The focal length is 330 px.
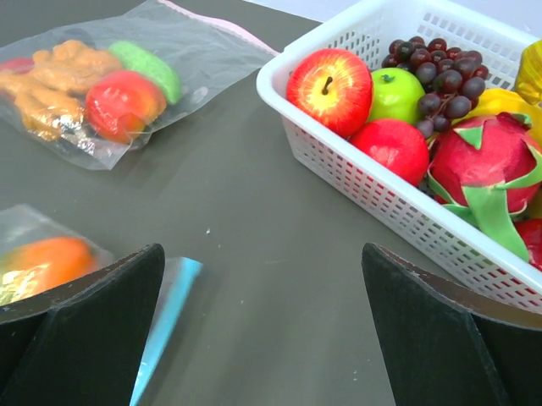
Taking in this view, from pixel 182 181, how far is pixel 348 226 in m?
0.182

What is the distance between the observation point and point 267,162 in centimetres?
37.5

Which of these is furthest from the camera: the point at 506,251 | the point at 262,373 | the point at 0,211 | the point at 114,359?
the point at 0,211

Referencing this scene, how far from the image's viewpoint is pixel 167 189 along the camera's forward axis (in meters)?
0.354

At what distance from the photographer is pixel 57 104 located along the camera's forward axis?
0.340m

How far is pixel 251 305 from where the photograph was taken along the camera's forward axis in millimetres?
292

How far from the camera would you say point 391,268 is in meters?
0.116

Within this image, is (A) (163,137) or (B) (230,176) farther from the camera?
(A) (163,137)

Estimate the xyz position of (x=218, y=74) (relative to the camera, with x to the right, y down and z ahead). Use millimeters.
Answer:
(-65, -164, 411)

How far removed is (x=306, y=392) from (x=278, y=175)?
0.211m

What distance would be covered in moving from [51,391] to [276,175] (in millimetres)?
308

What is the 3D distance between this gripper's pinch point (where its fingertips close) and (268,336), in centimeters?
15.8

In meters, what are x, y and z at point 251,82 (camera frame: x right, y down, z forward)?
(-0.026, -0.167, 0.447)

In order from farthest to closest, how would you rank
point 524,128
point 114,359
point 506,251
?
point 524,128
point 506,251
point 114,359

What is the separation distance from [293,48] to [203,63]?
152mm

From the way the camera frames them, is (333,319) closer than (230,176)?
Yes

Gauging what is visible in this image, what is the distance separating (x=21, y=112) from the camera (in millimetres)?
340

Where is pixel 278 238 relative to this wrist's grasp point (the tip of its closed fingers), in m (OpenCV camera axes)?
(0.011, 0.012, 0.178)

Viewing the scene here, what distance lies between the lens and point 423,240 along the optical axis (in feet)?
0.957

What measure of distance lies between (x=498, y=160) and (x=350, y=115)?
0.124 m

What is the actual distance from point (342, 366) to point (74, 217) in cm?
28.9

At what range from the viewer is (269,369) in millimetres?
266

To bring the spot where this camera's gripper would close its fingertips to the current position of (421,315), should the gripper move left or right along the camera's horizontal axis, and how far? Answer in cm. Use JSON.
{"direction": "right", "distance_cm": 4.6}

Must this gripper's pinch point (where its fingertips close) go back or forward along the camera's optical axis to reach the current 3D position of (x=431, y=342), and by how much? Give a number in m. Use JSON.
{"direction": "back", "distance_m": 0.061}

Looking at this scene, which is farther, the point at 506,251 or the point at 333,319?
the point at 333,319

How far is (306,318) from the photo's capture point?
288 mm

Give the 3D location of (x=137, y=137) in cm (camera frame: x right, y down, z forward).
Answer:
(-13.7, -7.0, 34.0)
